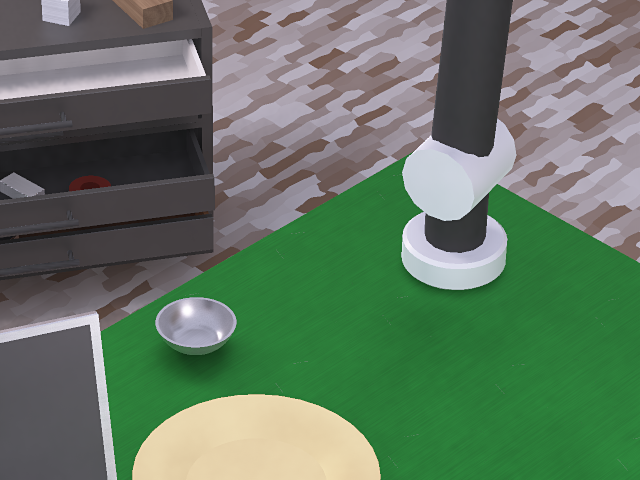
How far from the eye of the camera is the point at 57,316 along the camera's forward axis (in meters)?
4.202

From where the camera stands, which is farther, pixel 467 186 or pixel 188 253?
pixel 188 253

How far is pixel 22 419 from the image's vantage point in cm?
237.4

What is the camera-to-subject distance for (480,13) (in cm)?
256.1

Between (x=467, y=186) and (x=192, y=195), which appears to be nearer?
(x=467, y=186)

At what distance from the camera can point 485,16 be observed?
100.90 inches

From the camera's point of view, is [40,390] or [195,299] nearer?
[40,390]

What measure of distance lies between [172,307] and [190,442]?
0.648 feet

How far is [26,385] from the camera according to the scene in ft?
7.754

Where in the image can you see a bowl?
[196, 325]

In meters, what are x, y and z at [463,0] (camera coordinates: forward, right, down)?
(2.559, 0.142, -0.237)

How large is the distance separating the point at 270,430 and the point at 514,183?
6.698 ft

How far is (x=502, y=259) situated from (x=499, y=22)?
300 millimetres

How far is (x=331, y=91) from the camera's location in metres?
4.756

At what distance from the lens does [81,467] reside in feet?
7.913

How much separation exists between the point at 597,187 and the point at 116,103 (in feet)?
3.190

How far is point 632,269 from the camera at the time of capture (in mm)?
2784

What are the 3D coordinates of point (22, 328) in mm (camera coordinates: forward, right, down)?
(2345, -270, 80)
